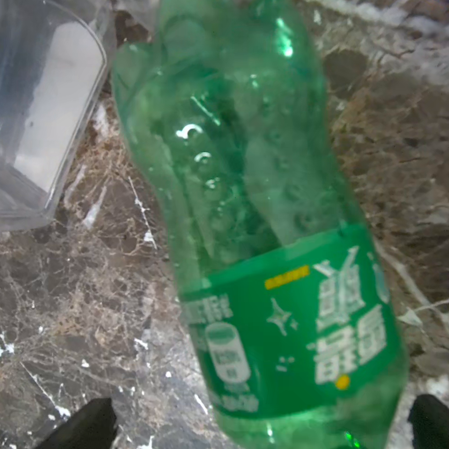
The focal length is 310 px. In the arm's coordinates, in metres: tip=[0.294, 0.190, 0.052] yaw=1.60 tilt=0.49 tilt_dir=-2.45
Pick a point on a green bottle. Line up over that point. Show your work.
Green bottle: at (298, 407)
Going straight down, the gripper lands at: (259, 413)
Gap right in the picture ≈ 0.015 m
Gap up in the picture ≈ 0.017 m
Picture right, in the arm's axes = (cos(yaw), sin(yaw)) = (cos(1.60), sin(1.60)) = (-0.029, 1.000)
Picture up, in the arm's axes = (-sin(yaw), cos(yaw)) = (-1.000, -0.029)
Move = gap right · picture right + gap up · picture up = 0.015 · (-0.029, 1.000) + 0.017 · (-1.000, -0.029) = (-0.017, 0.015) m
Target = tip + move = (0.294, 0.190) + (-0.017, 0.015) = (0.277, 0.205) m
Length of the move = √((-0.017)² + 0.015²) = 0.023 m
Lined up before the move (within 0.02 m)? 0.023 ≥ 0.02, so no
